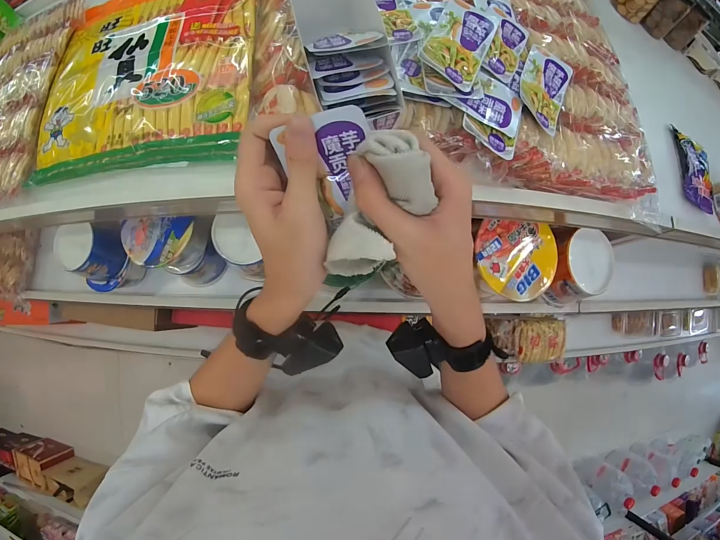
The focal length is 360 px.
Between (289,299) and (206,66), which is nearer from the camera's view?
(289,299)

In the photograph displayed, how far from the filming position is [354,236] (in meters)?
0.235

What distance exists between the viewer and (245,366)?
33.5 centimetres

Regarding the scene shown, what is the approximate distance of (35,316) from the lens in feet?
2.670

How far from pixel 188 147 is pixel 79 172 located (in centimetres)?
17.5

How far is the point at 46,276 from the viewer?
2.204ft

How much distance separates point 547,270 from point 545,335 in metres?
0.589

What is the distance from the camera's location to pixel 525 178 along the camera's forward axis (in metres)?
0.401

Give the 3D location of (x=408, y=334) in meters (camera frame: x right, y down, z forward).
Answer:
(0.045, 0.059, 0.327)

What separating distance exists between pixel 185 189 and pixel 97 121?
0.620 feet

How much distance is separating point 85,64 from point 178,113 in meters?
0.242

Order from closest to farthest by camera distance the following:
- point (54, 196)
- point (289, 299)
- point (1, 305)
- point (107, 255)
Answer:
point (289, 299) → point (54, 196) → point (107, 255) → point (1, 305)

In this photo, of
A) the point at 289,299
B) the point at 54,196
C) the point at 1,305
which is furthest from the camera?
the point at 1,305

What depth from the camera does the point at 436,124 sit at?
0.376m

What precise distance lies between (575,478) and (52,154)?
29.96 inches

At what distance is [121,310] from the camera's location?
0.786m

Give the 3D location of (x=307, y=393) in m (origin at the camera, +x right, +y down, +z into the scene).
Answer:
(-0.057, 0.137, 0.381)

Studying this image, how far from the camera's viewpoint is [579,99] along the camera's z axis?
0.395 metres

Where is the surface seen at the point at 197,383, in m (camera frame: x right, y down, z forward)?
(-0.167, 0.118, 0.334)

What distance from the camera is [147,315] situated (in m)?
0.779

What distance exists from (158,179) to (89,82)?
238 millimetres

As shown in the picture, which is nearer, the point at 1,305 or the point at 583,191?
the point at 583,191

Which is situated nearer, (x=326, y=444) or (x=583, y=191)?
(x=326, y=444)
